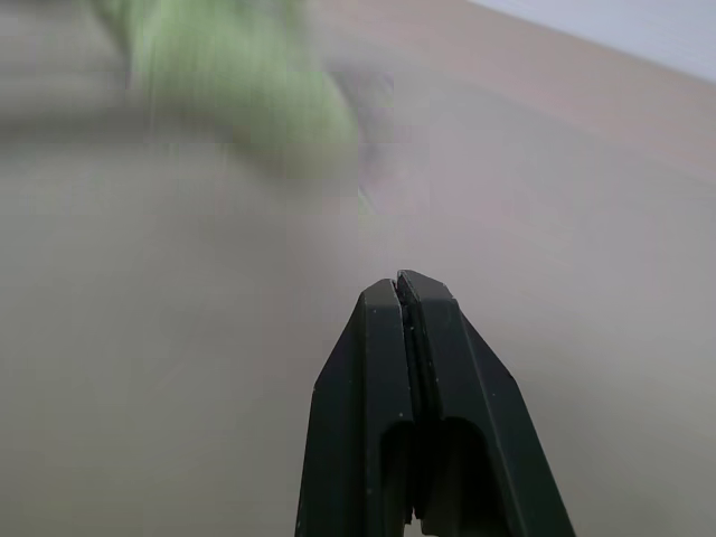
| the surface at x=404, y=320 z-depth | 7.7 centimeters. |
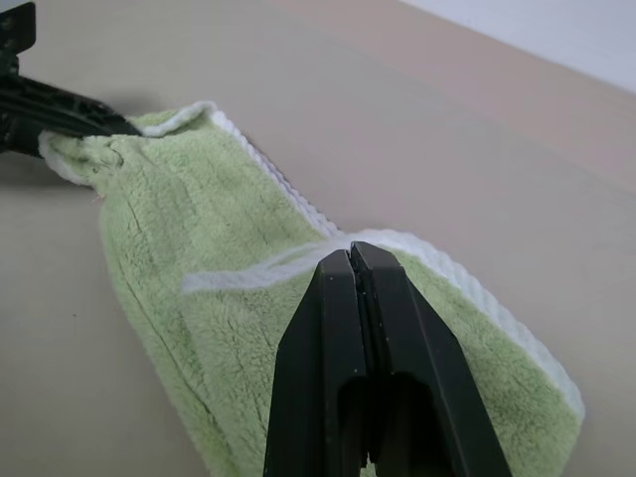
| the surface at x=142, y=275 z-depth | 17.7 centimeters. |
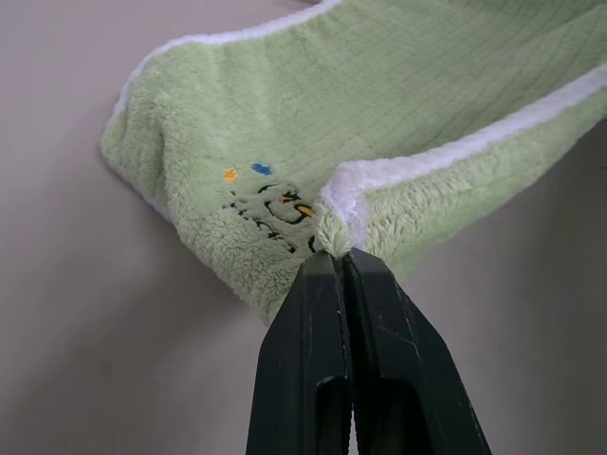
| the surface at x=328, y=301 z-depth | 7.0 centimeters. |
